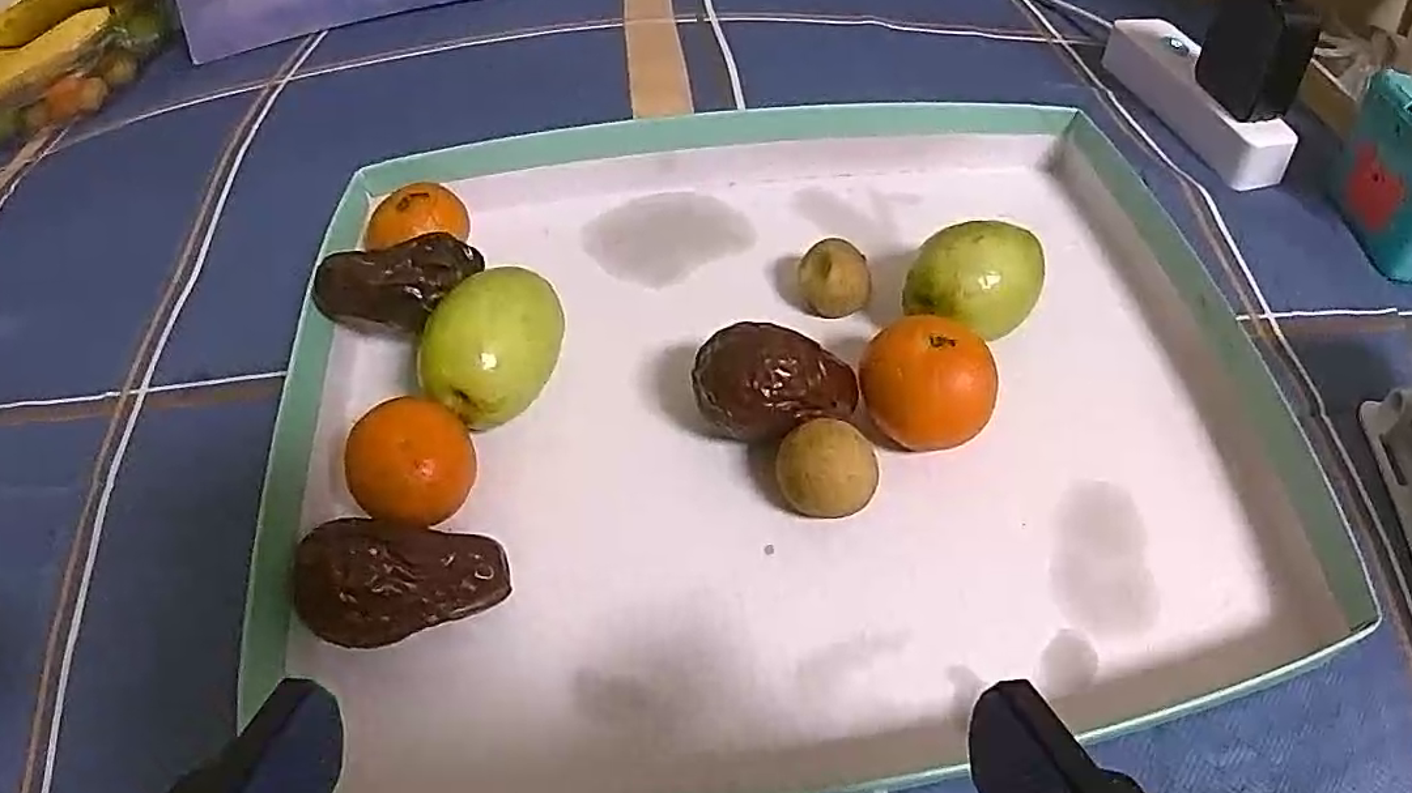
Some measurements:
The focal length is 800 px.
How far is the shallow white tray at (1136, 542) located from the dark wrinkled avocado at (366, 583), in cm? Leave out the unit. 20.7
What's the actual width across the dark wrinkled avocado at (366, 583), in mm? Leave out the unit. 28
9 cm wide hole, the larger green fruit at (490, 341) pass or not yes
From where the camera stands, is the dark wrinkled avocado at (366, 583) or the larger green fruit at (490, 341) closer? dark wrinkled avocado
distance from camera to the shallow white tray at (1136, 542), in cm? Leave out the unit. 19.8
